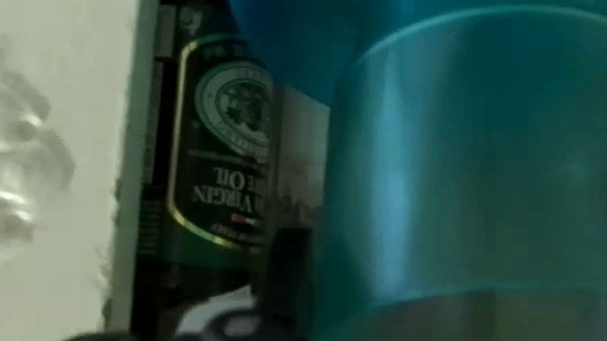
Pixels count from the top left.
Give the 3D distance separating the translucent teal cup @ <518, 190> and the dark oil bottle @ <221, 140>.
about 15.9 cm

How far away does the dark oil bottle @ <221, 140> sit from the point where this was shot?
about 26.7 cm

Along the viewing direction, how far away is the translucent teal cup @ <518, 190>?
about 12.2 cm

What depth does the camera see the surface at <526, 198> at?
about 12.2 cm

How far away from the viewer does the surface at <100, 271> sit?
about 18.7 cm

